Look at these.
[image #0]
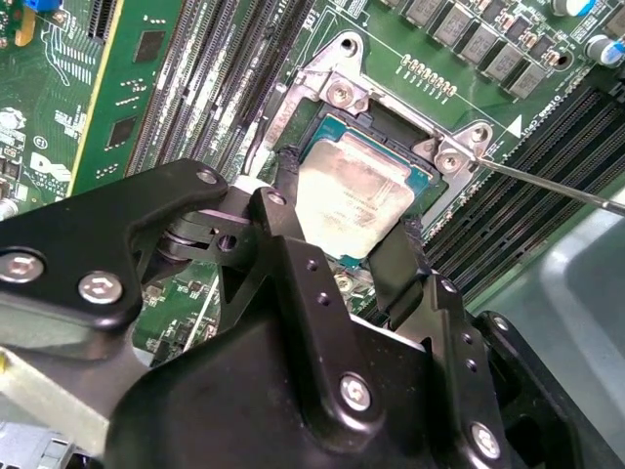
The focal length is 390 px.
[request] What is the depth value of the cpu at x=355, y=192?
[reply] Around 14.3 cm.
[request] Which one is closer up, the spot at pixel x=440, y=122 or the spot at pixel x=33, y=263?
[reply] I'd say the spot at pixel x=33, y=263.
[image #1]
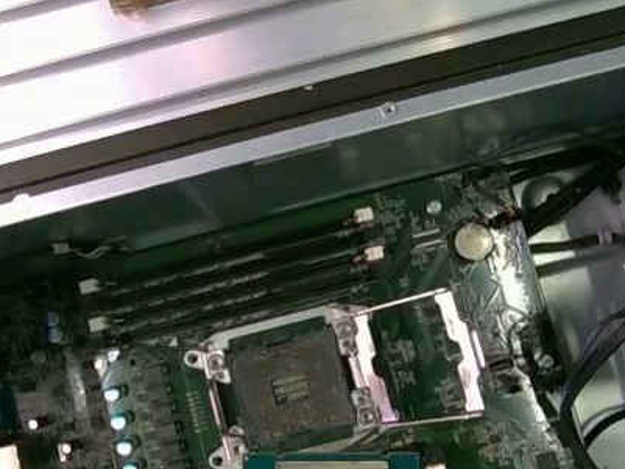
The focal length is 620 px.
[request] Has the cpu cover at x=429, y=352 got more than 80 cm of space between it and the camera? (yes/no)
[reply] No
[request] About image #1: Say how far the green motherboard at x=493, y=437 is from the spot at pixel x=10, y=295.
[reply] About 27.0 cm, straight-line.
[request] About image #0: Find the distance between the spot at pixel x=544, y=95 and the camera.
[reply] Somewhere near 12.9 cm.
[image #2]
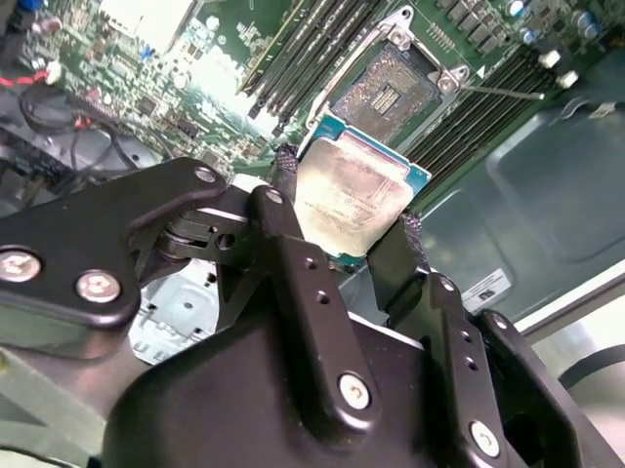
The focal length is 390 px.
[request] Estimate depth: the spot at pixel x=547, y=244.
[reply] It's 21.3 cm away.
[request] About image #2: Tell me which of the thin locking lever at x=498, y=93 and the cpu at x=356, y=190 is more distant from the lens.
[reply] It would be the thin locking lever.
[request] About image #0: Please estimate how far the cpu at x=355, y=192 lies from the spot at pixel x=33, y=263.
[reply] It comes to 10.4 cm.
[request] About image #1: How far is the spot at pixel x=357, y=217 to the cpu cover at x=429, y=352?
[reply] Best guess: 8.2 cm.
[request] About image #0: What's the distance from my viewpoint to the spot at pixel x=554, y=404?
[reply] Estimated at 8.9 cm.
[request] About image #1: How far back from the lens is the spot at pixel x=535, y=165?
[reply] Its depth is about 35.7 cm.
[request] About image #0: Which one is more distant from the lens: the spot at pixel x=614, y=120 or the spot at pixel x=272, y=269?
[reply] Probably the spot at pixel x=614, y=120.
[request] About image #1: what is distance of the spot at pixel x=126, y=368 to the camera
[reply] That's 32.4 cm.
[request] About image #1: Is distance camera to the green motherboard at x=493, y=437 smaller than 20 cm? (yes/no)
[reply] No
